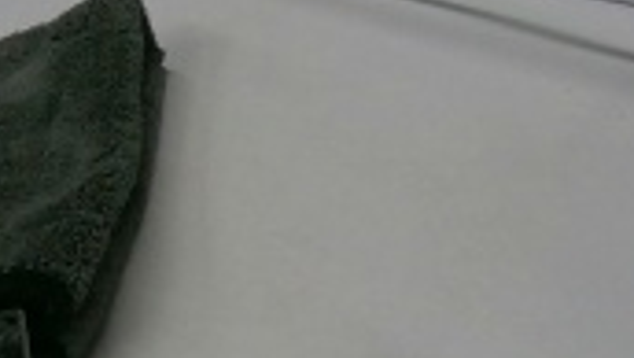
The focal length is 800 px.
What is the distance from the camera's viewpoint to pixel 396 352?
17.0cm

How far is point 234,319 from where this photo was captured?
191 mm

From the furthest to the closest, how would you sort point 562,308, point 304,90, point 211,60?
point 211,60
point 304,90
point 562,308

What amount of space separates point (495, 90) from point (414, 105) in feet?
0.075

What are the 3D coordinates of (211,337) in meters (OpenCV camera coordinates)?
(-0.025, 0.038, 0.189)

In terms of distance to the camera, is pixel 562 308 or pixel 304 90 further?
pixel 304 90

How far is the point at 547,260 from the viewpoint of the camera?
17.5 cm

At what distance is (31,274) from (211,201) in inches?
2.42

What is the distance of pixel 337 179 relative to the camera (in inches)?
8.56

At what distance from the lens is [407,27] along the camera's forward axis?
261 mm

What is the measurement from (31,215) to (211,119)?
72 mm

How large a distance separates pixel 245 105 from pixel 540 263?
0.117 meters

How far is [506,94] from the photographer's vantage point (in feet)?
0.729

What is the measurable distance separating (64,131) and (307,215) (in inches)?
3.16

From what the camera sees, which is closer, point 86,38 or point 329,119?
point 329,119

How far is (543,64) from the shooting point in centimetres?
22.6

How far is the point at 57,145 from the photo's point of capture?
0.235 meters

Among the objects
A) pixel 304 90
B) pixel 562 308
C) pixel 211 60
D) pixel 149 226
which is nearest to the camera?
pixel 562 308

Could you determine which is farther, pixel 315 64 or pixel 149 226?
pixel 315 64

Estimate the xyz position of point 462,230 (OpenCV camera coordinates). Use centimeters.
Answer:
(3.5, 1.2, 19.0)

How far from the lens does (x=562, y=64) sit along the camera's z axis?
0.734ft

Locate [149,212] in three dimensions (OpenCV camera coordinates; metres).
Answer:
(-0.048, 0.010, 0.232)

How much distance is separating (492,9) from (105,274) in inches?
5.56
